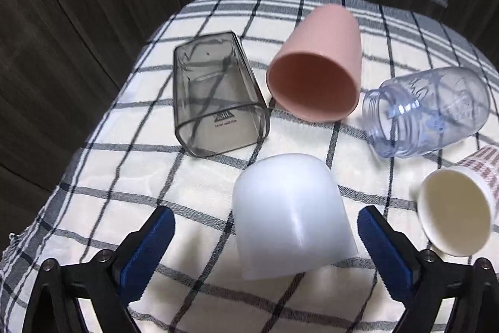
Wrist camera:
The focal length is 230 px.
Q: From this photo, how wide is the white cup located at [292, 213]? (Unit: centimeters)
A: 6.0 cm
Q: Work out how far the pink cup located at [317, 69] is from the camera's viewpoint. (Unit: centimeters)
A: 17.7 cm
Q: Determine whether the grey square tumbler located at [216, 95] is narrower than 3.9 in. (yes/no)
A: yes
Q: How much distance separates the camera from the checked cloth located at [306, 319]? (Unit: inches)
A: 4.9 in
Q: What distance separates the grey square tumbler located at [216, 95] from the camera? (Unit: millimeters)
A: 146 mm
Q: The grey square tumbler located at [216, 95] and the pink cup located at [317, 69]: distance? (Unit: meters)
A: 0.085 m
